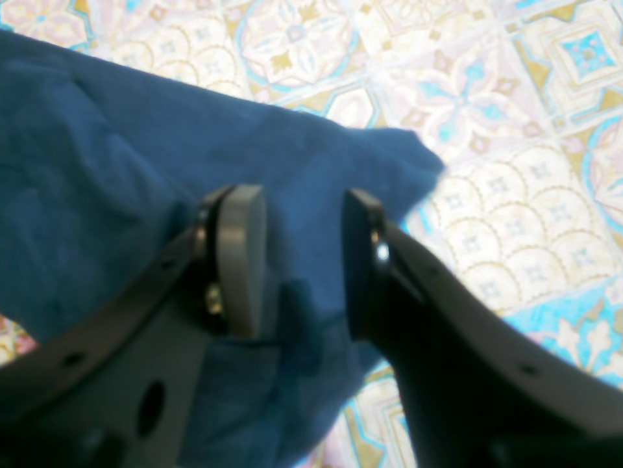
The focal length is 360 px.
distance camera to pixel (293, 357):
18cm
pixel (263, 394) distance from lens:
18cm
distance between pixel (390, 402) and pixel (7, 188):
25cm
distance from pixel (435, 290) to pixel (263, 394):
13cm
pixel (7, 188) distance from viewpoint:
20cm
farther one between pixel (618, 66) and pixel (435, 290):
pixel (618, 66)
